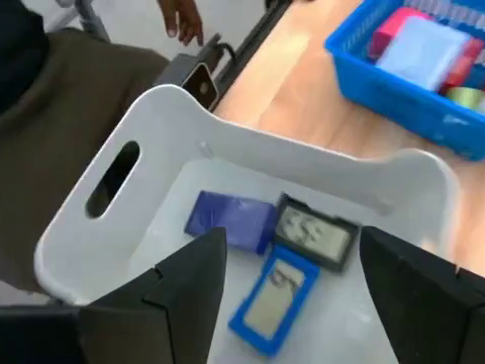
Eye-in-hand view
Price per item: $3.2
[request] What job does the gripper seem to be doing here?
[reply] It seems to be picking up or placing small items in a white tub.
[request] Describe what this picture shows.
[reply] A white tub with a cut-out handle sits under a dark gripper, with a few small rectangular items inside it. Beside it is a pale wooden surface with a blue basket of colourful items on it. Part of a person, including a hand, can be seen in the background at the upper left.
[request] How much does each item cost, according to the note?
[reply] $3.2 per item
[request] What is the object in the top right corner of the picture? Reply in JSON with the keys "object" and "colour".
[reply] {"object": "basket", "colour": "blue"}
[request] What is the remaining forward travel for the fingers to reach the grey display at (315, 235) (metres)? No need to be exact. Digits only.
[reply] 0.10
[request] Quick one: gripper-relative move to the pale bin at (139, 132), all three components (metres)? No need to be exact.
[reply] 0.09 left; 0.01 up; 0.12 forward
